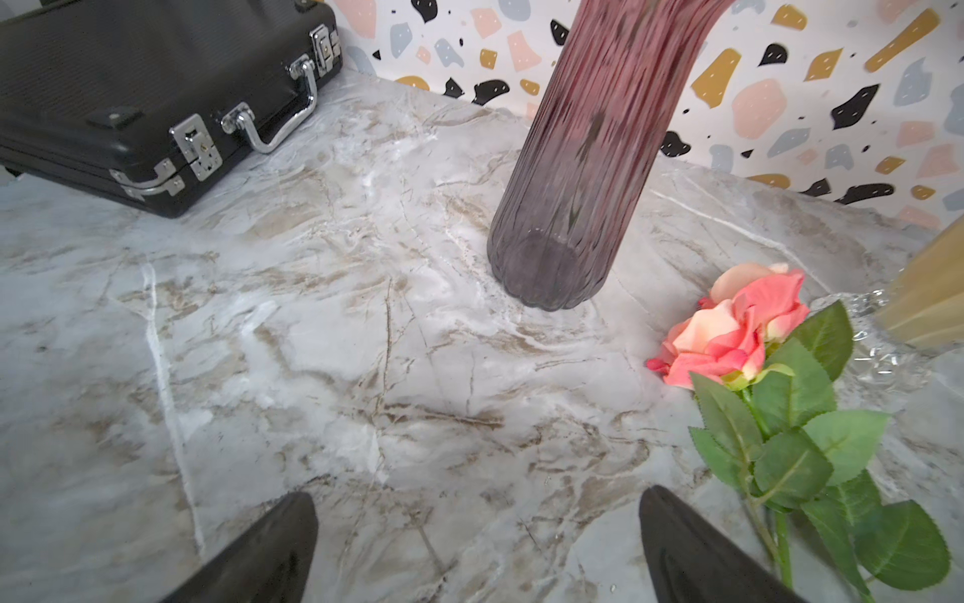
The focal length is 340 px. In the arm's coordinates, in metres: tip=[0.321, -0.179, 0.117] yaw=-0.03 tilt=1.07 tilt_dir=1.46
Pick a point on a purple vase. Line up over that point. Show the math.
Purple vase: pixel (584, 172)
Going straight down, the gripper lands at: (445, 532)
Offset right in the picture ≈ 0.064 m
Offset up in the picture ≈ 0.164 m
Picture right, in the arm's axes = (cos(yaw), sin(yaw)) = (cos(-0.03), sin(-0.03)) = (1.000, -0.030)
Picture up, in the arm's axes = (-sin(yaw), cos(yaw)) = (0.030, 1.000)
Move = offset right × picture right + offset up × picture up = 0.064 × (1.000, -0.030) + 0.164 × (0.030, 1.000) = (0.069, 0.162) m
Target = tip + move = (0.321, -0.179) + (0.069, 0.162) = (0.390, -0.017) m
Distance to move = √(0.069² + 0.162²) = 0.176 m
Lined up before the move (within 0.02 m)? 0.176 ≥ 0.02, so no
